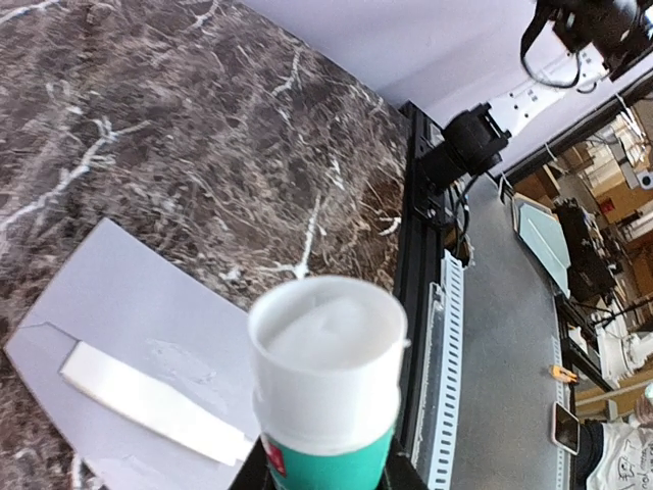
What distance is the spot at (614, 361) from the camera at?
66.7 centimetres

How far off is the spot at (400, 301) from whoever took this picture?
38.1 centimetres

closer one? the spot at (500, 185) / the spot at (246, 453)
the spot at (246, 453)

